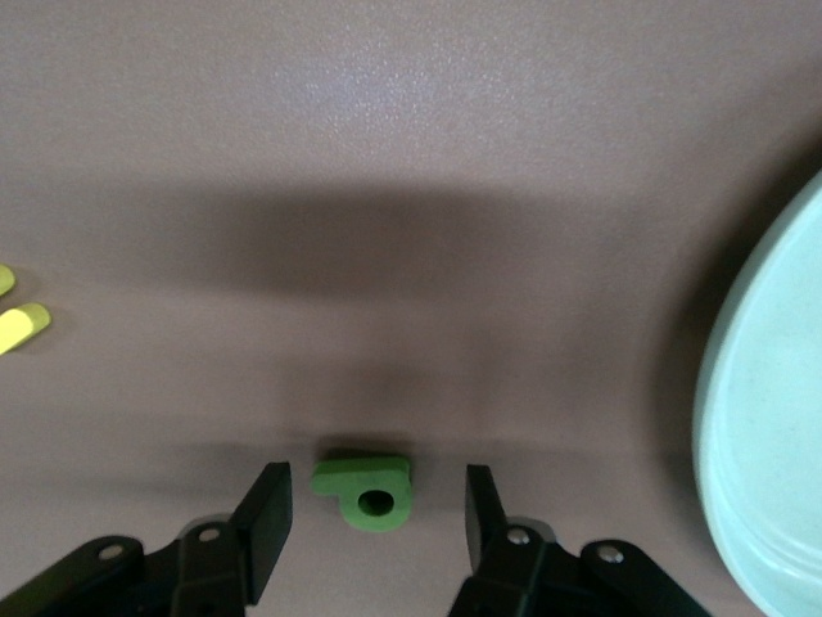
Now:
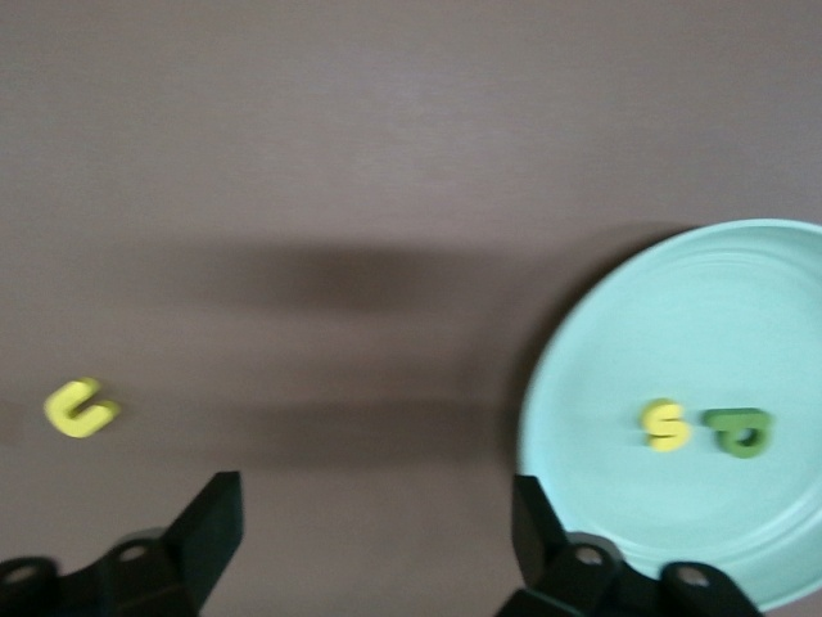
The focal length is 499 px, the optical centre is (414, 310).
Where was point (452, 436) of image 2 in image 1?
[570, 380]
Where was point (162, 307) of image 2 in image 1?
[116, 149]
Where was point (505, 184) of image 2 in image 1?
out of view
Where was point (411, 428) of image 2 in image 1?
[508, 365]
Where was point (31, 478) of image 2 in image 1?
out of view
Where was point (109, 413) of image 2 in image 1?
[33, 323]
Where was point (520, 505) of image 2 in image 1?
on the gripper
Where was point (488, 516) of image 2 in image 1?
[609, 500]
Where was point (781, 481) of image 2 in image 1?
out of view
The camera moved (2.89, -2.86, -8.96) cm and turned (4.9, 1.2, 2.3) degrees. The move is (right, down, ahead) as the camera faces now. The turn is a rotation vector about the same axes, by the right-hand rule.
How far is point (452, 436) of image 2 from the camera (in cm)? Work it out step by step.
Match in image 1: (570, 380)
Lens distortion: small
Corrected for the turn = (570, 380) rotated by (-4.9, -1.2, -2.3) degrees = (564, 417)
Disparity in x = 564 - 452 = 112 px
Pixels from centre = 564 - 414 = 150 px
Depth = (focal length * move right - pixels from centre * move ahead) / disparity = (499 * 2.89 - 150 * (-8.96)) / 112 = (1442.11 - (-1344)) / 112 = 2786.11 / 112 = 24.9 cm
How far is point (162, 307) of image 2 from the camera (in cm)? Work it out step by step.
Match in image 1: (116, 149)
Lens distortion: small
Corrected for the turn = (116, 149) rotated by (-4.9, -1.2, -2.3) degrees = (103, 205)
Disparity in y = 205 - 307 = -102 px
Pixels from centre = 205 - 310 = -105 px
Depth = (focal length * move down - pixels from centre * move ahead) / disparity = (499 * (-2.86) - (-105) * (-8.96)) / (-102) = (-1427.14 - 940.8) / (-102) = -2367.94 / (-102) = 23.2 cm
